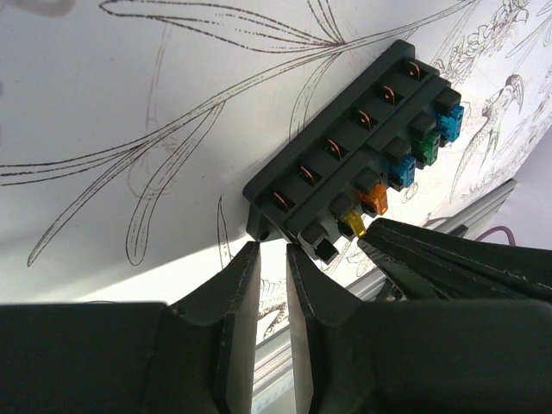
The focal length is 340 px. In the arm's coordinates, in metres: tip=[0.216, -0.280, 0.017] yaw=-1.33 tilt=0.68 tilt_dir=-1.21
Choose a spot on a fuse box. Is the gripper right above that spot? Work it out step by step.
Fuse box: at (362, 164)
Spot straight below the gripper: (250, 236)
Error right in the picture ≈ 0.040 m
Error up in the picture ≈ 0.037 m
Picture right, in the arm's axes = (cos(yaw), sin(yaw)) = (cos(-1.33), sin(-1.33)) = (0.238, -0.971)
Picture up, in the arm's axes = (-sin(yaw), cos(yaw)) = (0.971, 0.238)
Move = error right × picture right + error up × picture up = 0.040 × (0.238, -0.971) + 0.037 × (0.971, 0.238) = (0.045, -0.030) m
Target = tip + move = (0.216, -0.280) + (0.045, -0.030) = (0.261, -0.310) m
Distance to move = √(0.045² + (-0.030)²) = 0.054 m
Lined up (within 0.02 m)? 0.054 ≥ 0.02, so no
